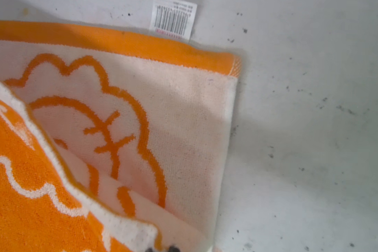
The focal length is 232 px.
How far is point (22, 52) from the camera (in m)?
0.191
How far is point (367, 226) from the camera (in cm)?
13.6
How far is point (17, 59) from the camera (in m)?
0.192
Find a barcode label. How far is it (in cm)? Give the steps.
Location: (173, 15)
Endpoints: (151, 12), (193, 22)
Span in the image = sqrt((193 - 151)^2 + (22 - 12)^2) = 43 px
True span ≈ 3.1 cm
Distance = focal length * true span / span in the image = 232 * 3.1 / 43 = 16.7 cm
